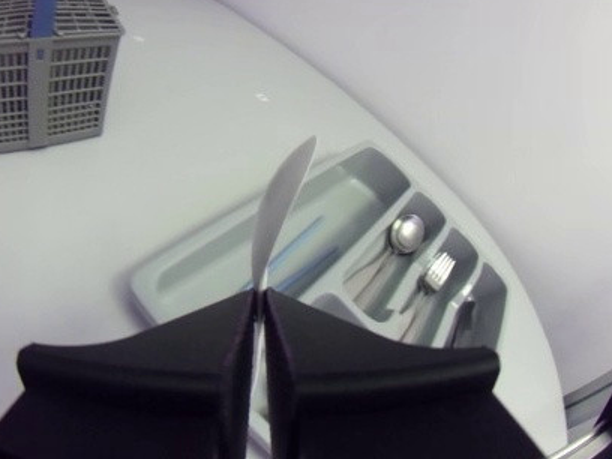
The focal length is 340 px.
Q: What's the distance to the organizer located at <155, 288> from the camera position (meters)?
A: 0.202 meters.
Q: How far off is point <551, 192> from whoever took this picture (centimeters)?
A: 54.5 centimeters.
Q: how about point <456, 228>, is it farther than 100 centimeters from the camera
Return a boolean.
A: False
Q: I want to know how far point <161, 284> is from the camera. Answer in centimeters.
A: 21.7 centimeters.
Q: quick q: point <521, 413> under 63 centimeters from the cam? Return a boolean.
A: True
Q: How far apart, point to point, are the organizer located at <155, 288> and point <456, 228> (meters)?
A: 0.363 meters.
